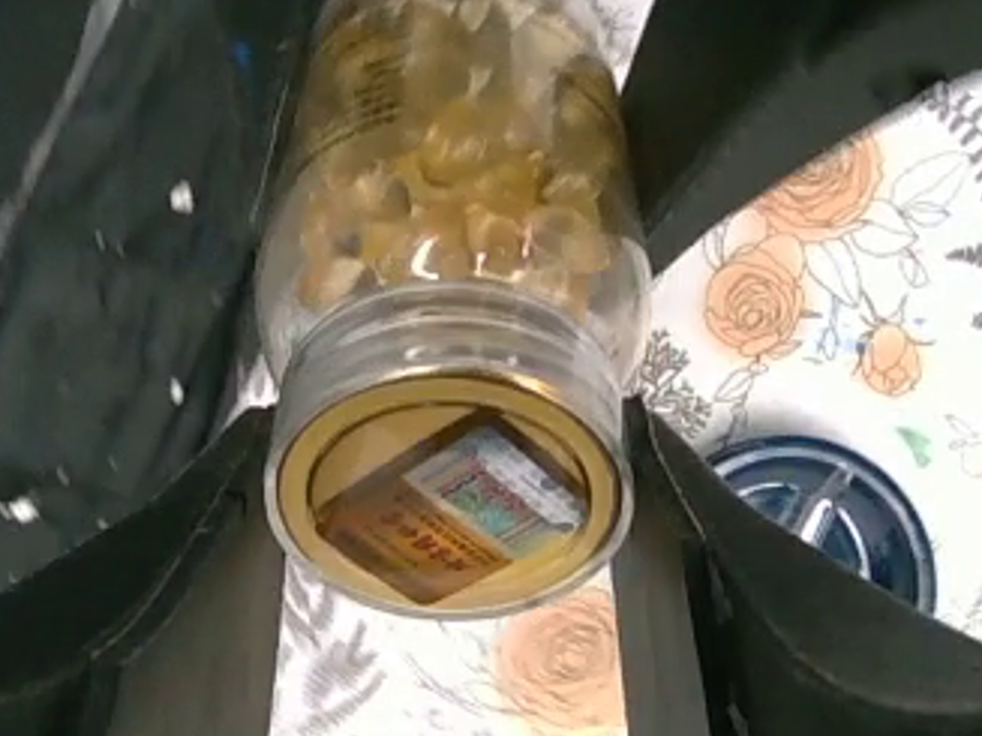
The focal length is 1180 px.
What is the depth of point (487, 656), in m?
0.31
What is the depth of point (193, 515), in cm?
10.5
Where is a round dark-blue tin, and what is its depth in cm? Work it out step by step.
Pixel: (875, 539)
Edge pixels: (740, 442), (933, 559)
Size in the image = sqrt((933 - 740)^2 + (559 - 442)^2) = 226 px
Real size: about 5.6 cm
Depth = focal length * real size / size in the image = 1180 * 5.6 / 226 = 29.2 cm
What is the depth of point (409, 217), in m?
0.14
